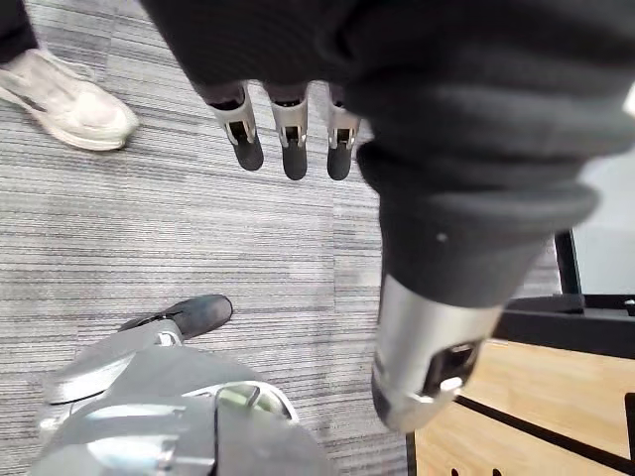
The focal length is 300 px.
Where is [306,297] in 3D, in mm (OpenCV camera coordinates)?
(-44, 113, 666)

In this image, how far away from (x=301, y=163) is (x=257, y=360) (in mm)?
537

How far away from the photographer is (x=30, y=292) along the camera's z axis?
1.671ft

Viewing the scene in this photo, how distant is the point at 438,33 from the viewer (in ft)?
0.14

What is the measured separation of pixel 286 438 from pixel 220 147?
61.3cm

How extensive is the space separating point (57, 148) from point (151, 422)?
0.63 meters

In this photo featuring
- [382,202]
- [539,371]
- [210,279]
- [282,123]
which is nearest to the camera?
[382,202]

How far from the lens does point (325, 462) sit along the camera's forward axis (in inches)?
6.69

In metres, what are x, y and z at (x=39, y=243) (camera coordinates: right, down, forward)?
(-0.498, -0.007, 0.520)

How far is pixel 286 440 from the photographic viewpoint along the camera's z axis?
0.521ft

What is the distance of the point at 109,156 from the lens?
0.57 metres

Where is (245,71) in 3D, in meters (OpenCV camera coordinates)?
(-0.019, -0.042, 0.072)

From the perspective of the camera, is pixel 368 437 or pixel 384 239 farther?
pixel 368 437

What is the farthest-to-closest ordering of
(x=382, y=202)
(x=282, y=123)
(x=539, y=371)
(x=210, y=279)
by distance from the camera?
(x=210, y=279) > (x=539, y=371) > (x=282, y=123) > (x=382, y=202)

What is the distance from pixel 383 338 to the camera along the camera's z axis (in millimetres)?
82

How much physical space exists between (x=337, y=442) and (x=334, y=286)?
336 mm

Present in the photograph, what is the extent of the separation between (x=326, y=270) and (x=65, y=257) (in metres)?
0.49

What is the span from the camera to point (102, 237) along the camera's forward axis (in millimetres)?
552

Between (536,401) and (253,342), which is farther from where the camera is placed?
(253,342)

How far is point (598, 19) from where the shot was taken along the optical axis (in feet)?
0.13

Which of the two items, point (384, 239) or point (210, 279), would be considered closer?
point (384, 239)

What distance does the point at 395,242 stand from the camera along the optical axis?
0.214 feet

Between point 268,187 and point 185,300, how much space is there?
0.29 metres
